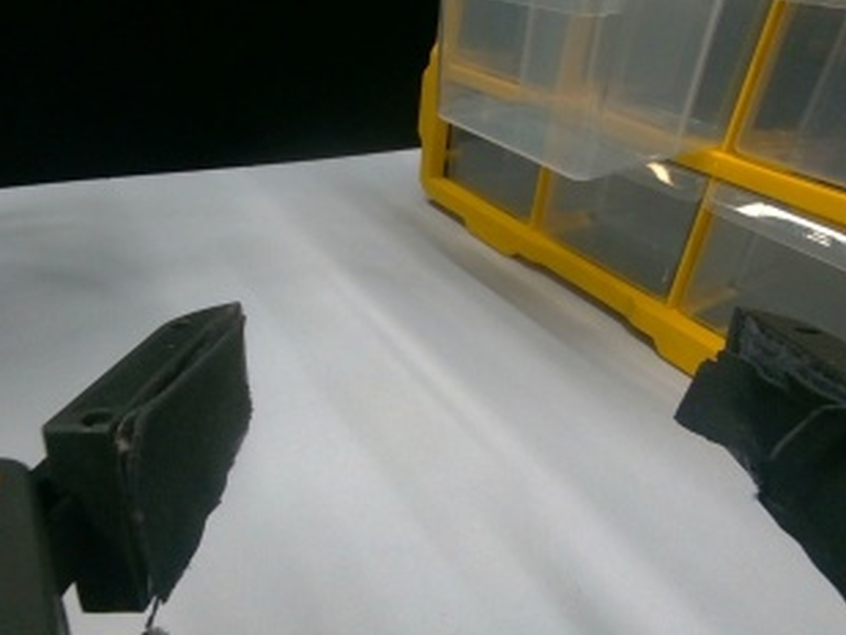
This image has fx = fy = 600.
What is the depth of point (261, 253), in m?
0.425
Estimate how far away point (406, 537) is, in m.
0.233
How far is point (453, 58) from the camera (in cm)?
32.0
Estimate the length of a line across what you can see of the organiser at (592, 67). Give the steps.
Physical span: about 15.2 cm
Opposite edges: (442, 79), (740, 79)
Apparent span = 740 - 442 = 298 px
